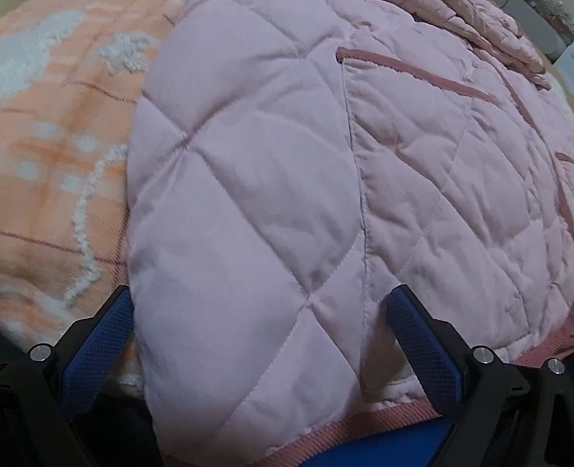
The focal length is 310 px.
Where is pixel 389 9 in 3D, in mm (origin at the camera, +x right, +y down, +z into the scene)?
(97, -195, 208)

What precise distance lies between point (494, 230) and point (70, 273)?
191 millimetres

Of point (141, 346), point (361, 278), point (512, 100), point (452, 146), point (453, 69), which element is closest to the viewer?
point (141, 346)

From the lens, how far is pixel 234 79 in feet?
0.36

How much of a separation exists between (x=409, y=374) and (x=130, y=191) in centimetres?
12.9

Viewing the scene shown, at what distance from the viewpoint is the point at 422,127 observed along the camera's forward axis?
13.1 centimetres

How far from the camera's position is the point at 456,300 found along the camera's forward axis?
4.57 inches

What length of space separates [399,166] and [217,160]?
0.250 feet

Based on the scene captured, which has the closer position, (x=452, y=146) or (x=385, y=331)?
(x=385, y=331)

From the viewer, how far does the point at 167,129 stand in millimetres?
97

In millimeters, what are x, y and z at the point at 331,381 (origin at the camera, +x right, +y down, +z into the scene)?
(17, 54, 102)

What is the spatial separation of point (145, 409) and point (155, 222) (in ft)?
0.23

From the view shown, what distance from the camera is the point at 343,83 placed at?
0.426 ft

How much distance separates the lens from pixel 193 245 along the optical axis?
88 mm

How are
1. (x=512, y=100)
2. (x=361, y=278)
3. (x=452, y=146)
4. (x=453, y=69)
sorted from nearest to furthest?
(x=361, y=278)
(x=452, y=146)
(x=453, y=69)
(x=512, y=100)

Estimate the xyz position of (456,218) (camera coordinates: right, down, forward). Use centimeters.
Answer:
(7.7, -0.5, 12.4)

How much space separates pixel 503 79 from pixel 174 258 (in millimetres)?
346

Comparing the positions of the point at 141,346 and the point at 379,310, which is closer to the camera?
the point at 141,346

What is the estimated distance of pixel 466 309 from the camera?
117mm

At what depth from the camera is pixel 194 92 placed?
10.3 centimetres

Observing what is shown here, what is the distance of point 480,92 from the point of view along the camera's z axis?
0.17 m

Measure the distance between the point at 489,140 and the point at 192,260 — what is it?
0.17m
